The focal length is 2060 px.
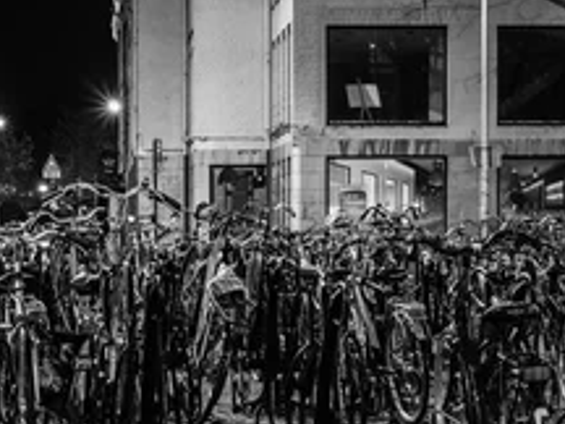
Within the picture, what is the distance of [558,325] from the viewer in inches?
643

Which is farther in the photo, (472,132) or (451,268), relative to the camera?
(472,132)

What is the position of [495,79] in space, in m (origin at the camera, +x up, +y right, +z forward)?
(2.65, 4.28, 41.81)

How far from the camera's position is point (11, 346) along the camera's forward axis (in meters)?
11.2

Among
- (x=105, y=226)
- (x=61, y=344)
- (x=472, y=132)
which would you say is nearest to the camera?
(x=61, y=344)

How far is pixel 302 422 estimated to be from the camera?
38.4ft

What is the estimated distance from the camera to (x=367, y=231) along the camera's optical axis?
17819mm

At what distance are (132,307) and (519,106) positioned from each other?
29.6 meters

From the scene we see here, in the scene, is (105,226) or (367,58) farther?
(367,58)

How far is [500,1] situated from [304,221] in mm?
6034

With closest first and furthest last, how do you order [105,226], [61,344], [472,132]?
[61,344] < [105,226] < [472,132]

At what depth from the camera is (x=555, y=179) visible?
138 ft

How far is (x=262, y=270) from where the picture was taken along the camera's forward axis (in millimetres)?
14539

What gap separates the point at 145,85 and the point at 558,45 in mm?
15842

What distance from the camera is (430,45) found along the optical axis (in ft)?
139

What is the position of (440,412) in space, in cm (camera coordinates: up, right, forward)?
(-98, 78, 1012)

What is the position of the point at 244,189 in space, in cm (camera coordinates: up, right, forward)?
(52, -90, 4863)

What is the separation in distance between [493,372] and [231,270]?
17.5 ft

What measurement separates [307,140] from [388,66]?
7.61ft

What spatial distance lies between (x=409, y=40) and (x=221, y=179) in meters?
8.32

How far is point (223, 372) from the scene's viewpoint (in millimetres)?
13166

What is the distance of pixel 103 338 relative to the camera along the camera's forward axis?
12200 millimetres
